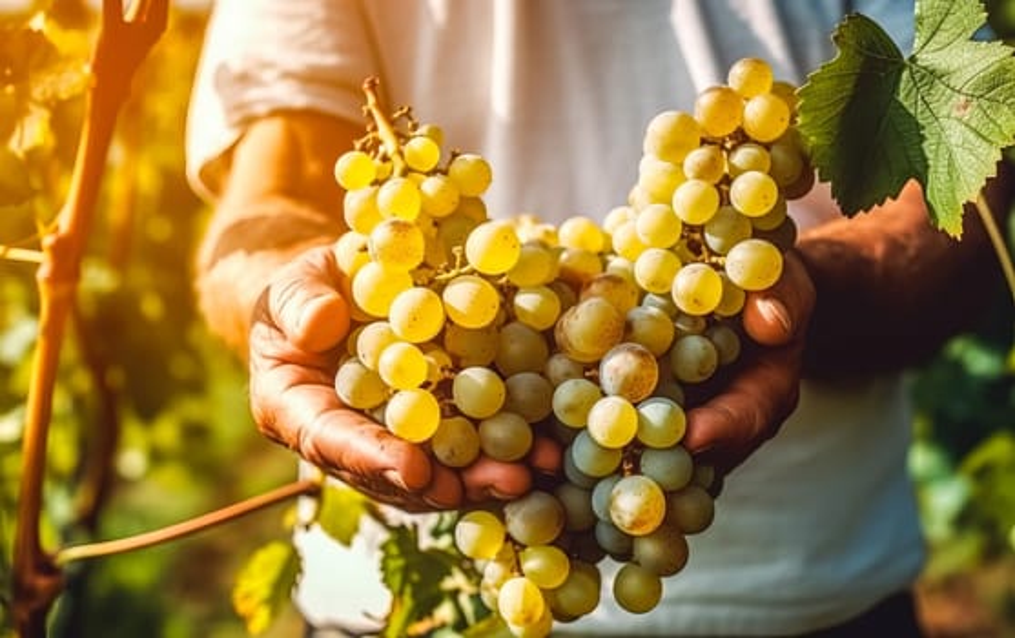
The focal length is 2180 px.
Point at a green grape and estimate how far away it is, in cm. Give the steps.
Pixel: (589, 329)
Endpoints: (558, 347), (620, 312)
Apparent size = √((620 - 558)² + (347 - 312)²) = 71 px
Real size ≈ 2.0 cm
Depth = focal length · real size / apparent size = 2180 · 2.0 / 71 = 61.4 cm
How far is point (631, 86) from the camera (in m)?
0.842
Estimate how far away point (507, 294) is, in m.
0.639
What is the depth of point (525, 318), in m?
0.627
